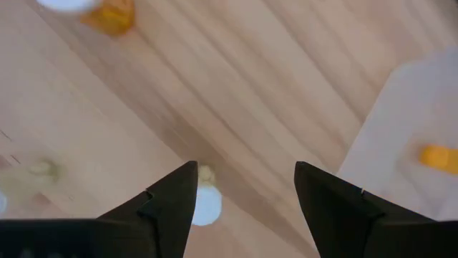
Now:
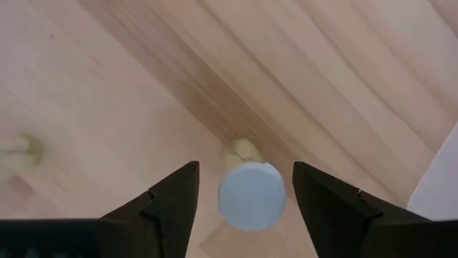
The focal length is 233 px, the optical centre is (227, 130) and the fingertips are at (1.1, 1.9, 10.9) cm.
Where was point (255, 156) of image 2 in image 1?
[212, 179]
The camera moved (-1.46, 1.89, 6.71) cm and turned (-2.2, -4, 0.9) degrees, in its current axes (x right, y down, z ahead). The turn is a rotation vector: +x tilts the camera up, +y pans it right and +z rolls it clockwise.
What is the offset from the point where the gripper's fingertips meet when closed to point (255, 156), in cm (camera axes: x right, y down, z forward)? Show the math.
In image 1: (212, 179)
Lens distortion: small
With the camera's turn undone = (212, 179) rotated by (2.2, 4, -0.9) degrees = (229, 170)
Shift in x = 229 - 255 = -26 px
Pixels from centre = 229 - 227 = 2 px
Depth = (focal length * move right - pixels from centre * move ahead) / shift = (233 * (-1.46) - 2 * 6.71) / (-26) = (-340.18 - 13.42) / (-26) = -353.6 / (-26) = 13.6 cm
Right of the camera = (x - centre x) * depth / focal length = (255 - 227) * 13.6 / 233 = 1.6 cm
Down from the camera = (y - centre y) * depth / focal length = (156 - 130) * 13.6 / 233 = 1.5 cm
Offset = (right, down, depth) - fingertips = (1.6, 1.5, 13.6) - (1.1, 1.9, 10.9) = (0.5, -0.4, 2.7) cm
Between the fingers? no
